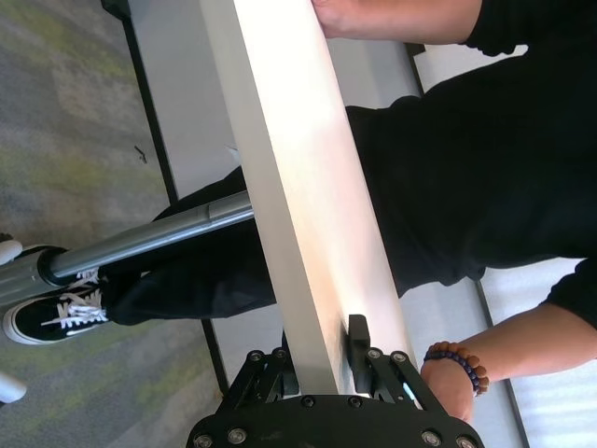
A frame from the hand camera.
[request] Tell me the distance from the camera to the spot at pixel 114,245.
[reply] approx. 420 mm
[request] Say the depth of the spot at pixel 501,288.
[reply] approx. 1137 mm
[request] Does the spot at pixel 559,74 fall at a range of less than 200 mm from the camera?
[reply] no
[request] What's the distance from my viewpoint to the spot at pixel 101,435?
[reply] approx. 873 mm
